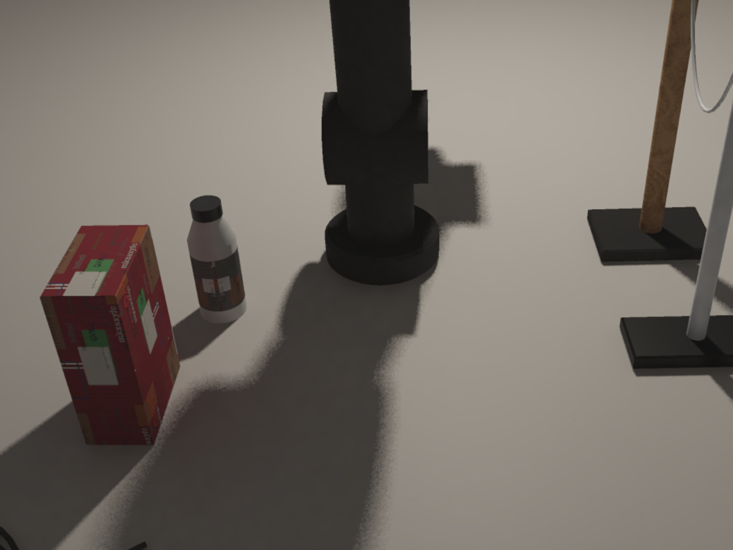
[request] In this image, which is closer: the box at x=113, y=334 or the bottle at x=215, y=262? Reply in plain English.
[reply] the box
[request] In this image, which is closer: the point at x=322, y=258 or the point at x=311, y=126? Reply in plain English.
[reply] the point at x=322, y=258
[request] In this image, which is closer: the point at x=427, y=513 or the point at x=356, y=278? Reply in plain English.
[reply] the point at x=427, y=513
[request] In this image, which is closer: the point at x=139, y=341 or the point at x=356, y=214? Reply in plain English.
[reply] the point at x=139, y=341
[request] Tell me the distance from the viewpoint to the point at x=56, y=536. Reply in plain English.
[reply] That's 70.8 centimeters.
